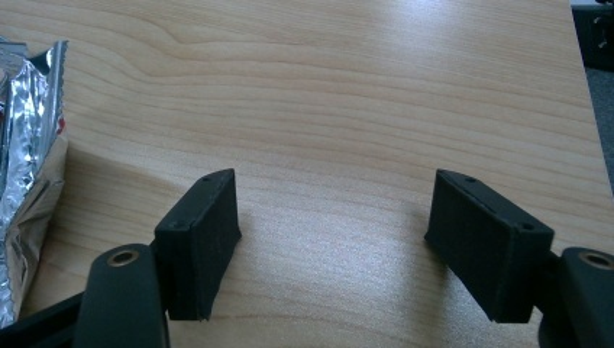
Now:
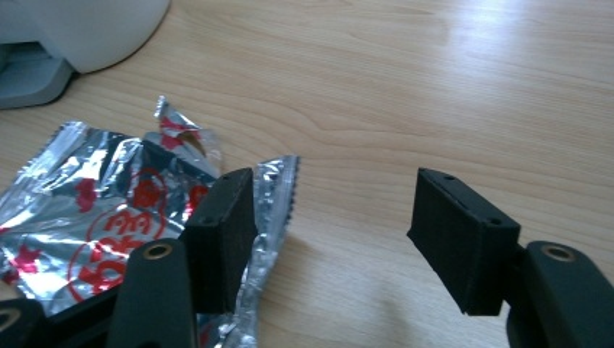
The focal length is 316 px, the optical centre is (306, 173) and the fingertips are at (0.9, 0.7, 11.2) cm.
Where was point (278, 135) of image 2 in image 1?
[124, 51]
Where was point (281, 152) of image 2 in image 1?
[124, 71]
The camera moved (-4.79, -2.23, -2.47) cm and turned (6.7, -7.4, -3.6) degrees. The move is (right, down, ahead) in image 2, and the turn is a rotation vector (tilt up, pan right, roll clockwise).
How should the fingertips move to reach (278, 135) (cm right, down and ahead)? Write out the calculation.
In image 1: (124, 51)
Lens distortion: small
With the camera's turn undone = (124, 51) rotated by (-6.7, 7.4, 3.6) degrees = (186, 89)
Parallax in x = 186 − 278 = -92 px
Pixels from centre = 186 − 306 = -120 px
Depth = (focal length × move right − pixels from centre × move ahead) / parallax = (316 × (-4.79) − (-120) × (-2.47)) / (-92) = (-1513.64 − 296.4) / (-92) = -1810.04 / (-92) = 19.7 cm
Right of the camera = (x − centre x) × depth / focal length = (278 − 306) × 19.7 / 316 = -1.7 cm
Down from the camera = (y − centre y) × depth / focal length = (135 − 173) × 19.7 / 316 = -2.4 cm
From the fingertips = (right, down, depth) − fingertips = (-1.7, -2.4, 19.7) − (0.9, 0.7, 11.2) = (-2.6, -3.1, 8.5) cm
If I closed now, would that point be between the fingertips? no
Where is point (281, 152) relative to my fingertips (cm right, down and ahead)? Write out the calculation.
In image 1: (124, 71)
Lens distortion: small
With the camera's turn undone = (124, 71) rotated by (-6.7, 7.4, 3.6) degrees = (184, 106)
Parallax in x = 184 − 281 = -97 px
Pixels from centre = 184 − 306 = -122 px
Depth = (focal length × move right − pixels from centre × move ahead) / parallax = (316 × (-4.79) − (-122) × (-2.47)) / (-97) = (-1513.64 − 301.34) / (-97) = -1814.98 / (-97) = 18.7 cm
Right of the camera = (x − centre x) × depth / focal length = (281 − 306) × 18.7 / 316 = -1.5 cm
Down from the camera = (y − centre y) × depth / focal length = (152 − 173) × 18.7 / 316 = -1.2 cm
From the fingertips = (right, down, depth) − fingertips = (-1.5, -1.2, 18.7) − (0.9, 0.7, 11.2) = (-2.4, -1.9, 7.5) cm
If I closed now, would that point be between the fingertips? no
